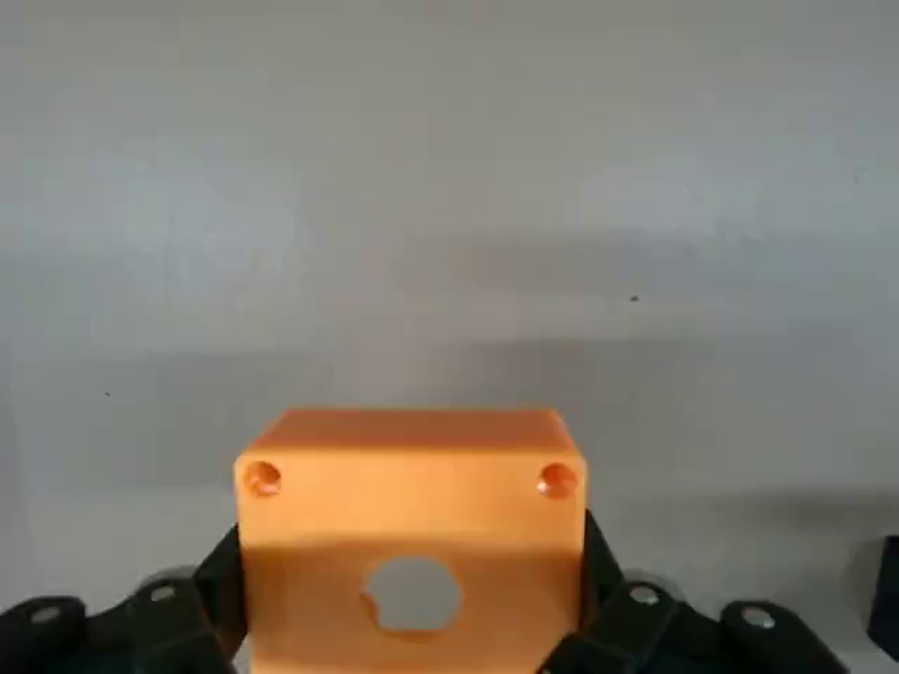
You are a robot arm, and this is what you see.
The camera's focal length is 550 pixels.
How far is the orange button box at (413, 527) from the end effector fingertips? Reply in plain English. Distance is 4.0 cm.
